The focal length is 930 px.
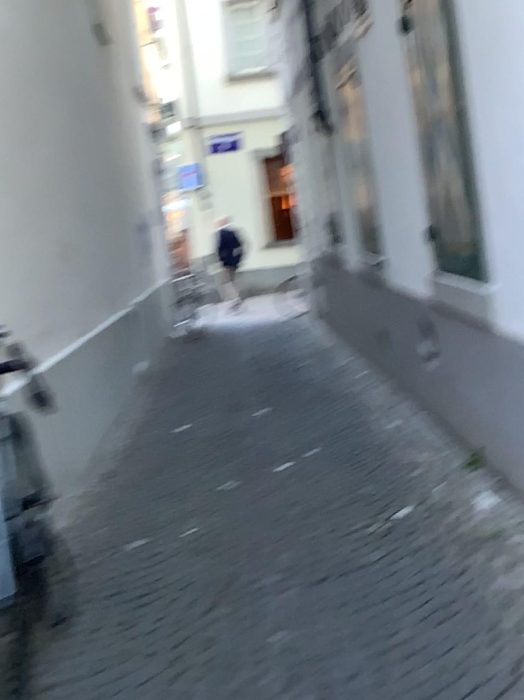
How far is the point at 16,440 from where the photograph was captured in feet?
12.8

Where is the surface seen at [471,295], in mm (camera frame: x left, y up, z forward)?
(-948, 243, 4163)

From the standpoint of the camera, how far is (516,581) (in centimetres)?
314

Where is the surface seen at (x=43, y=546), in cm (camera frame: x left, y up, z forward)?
(91, -81, 400)

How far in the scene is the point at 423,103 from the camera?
4.44m

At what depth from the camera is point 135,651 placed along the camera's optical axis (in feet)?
10.2

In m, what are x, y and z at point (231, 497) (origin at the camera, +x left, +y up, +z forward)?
(0.15, -0.72, 4.66)

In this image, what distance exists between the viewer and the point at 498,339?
383 centimetres

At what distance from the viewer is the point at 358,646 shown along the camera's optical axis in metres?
2.90

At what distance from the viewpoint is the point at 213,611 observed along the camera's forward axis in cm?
335

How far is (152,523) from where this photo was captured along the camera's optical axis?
14.3ft

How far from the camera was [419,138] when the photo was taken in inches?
181
